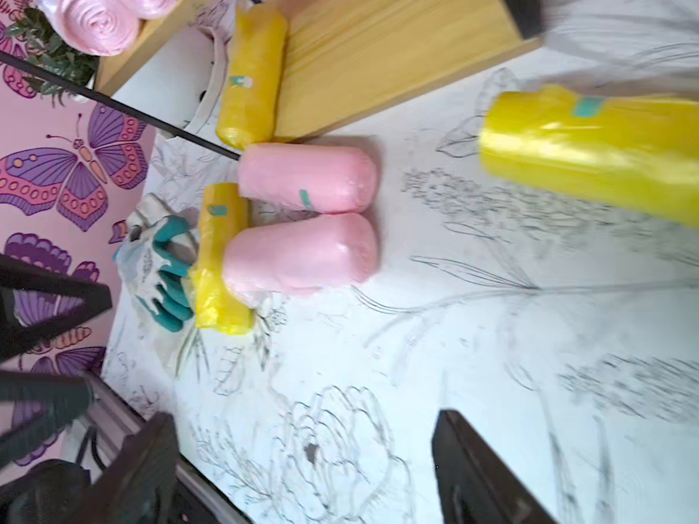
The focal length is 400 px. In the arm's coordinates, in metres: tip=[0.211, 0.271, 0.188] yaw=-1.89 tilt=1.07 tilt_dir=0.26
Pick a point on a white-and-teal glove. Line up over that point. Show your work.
White-and-teal glove: at (158, 266)
Where the gripper would land: (541, 401)
Error right in the picture ≈ -0.394 m
Error up in the picture ≈ 0.125 m
Picture right, in the arm's axes = (cos(yaw), sin(yaw)) = (cos(-1.89), sin(-1.89)) = (-0.314, -0.949)
Picture up, in the arm's axes = (-sin(yaw), cos(yaw)) = (0.949, -0.314)
Move = error right × picture right + error up × picture up = -0.394 × (-0.314, -0.949) + 0.125 × (0.949, -0.314) = (0.242, 0.335) m
Target = tip + move = (0.211, 0.271) + (0.242, 0.335) = (0.453, 0.606) m
Distance to move = √(0.242² + 0.335²) = 0.413 m
Lined up to begin with (within 0.02 m)? 0.413 ≥ 0.02, so no
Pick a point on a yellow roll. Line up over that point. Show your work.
Yellow roll: at (252, 75)
Where the gripper would land: (541, 401)
Error right in the picture ≈ -0.192 m
Error up in the picture ≈ 0.269 m
Picture right, in the arm's axes = (cos(yaw), sin(yaw)) = (cos(-1.89), sin(-1.89)) = (-0.314, -0.949)
Picture up, in the arm's axes = (-sin(yaw), cos(yaw)) = (0.949, -0.314)
Move = error right × picture right + error up × picture up = -0.192 × (-0.314, -0.949) + 0.269 × (0.949, -0.314) = (0.316, 0.098) m
Target = tip + move = (0.211, 0.271) + (0.316, 0.098) = (0.527, 0.369) m
Distance to move = √(0.316² + 0.098²) = 0.331 m
Lined up to begin with (within 0.02 m)? 0.331 ≥ 0.02, so no
